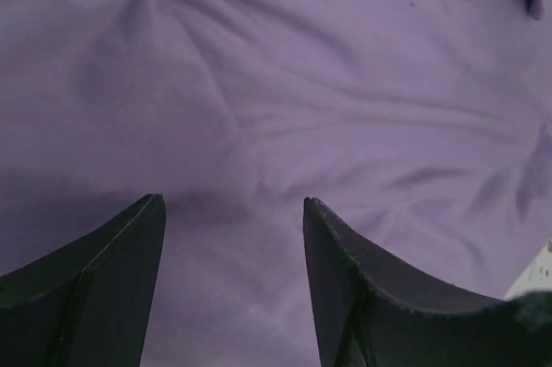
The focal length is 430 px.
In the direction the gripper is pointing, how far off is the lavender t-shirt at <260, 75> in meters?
roughly 0.075 m

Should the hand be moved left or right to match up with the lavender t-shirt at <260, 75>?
right

